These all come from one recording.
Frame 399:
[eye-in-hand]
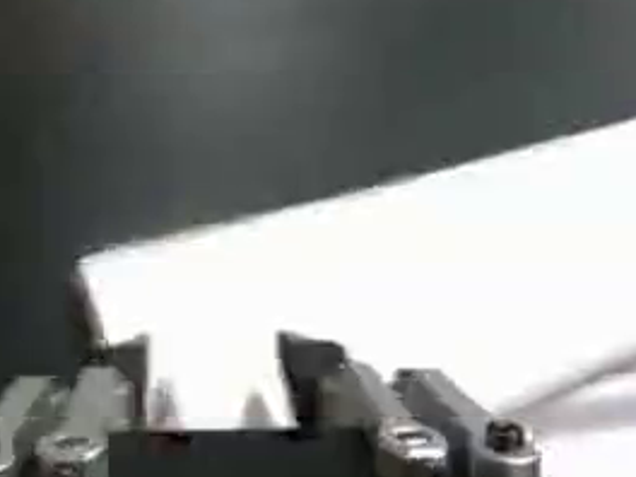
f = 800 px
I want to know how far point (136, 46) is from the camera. about 45.8 centimeters
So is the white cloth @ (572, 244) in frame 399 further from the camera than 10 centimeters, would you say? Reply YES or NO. YES
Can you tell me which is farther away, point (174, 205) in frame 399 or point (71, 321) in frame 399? point (174, 205) in frame 399
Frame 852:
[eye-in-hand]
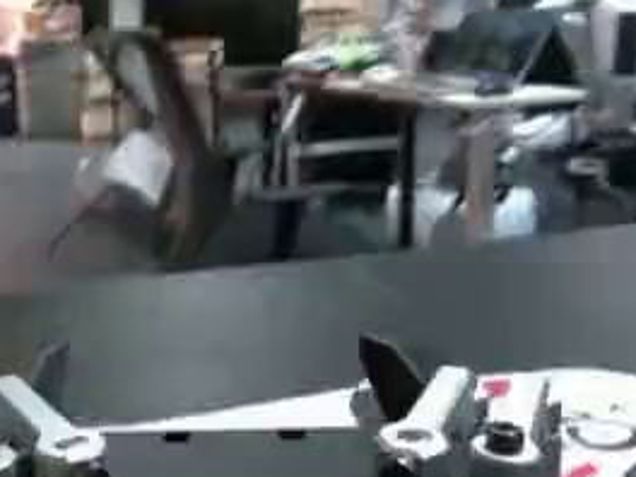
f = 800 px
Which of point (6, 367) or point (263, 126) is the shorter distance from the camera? point (6, 367)
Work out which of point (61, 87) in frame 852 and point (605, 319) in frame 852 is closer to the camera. point (605, 319) in frame 852
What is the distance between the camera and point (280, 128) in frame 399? about 40.2 centimeters
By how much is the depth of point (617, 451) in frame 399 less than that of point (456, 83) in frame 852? 184.9 centimeters
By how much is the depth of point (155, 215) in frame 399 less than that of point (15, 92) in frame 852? 641.3 centimeters
